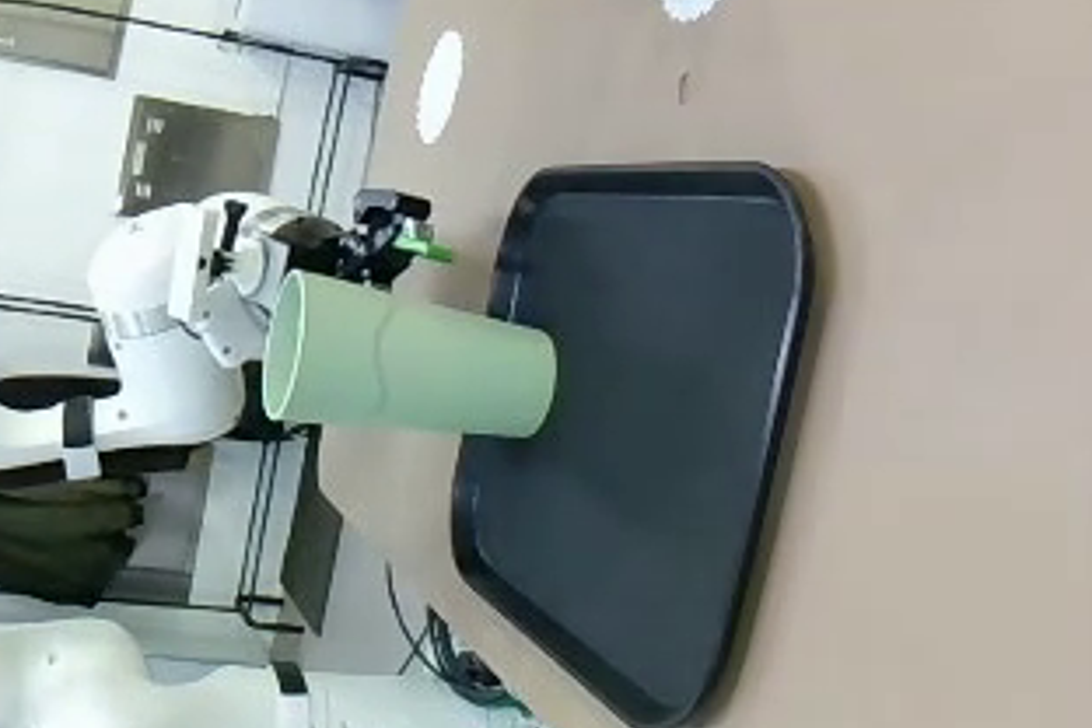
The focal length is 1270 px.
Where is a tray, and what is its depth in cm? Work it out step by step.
Location: (610, 530)
Endpoints: (577, 678), (677, 166)
Size in pixels = sqrt((677 - 577)^2 + (678 - 166)^2) = 522 px
Actual size ≈ 26.6 cm
Distance = focal length * actual size / size in pixels = 1270 * 26.6 / 522 = 64.7 cm
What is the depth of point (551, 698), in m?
0.692
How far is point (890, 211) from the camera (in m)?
0.461
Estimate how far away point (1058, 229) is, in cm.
37.6
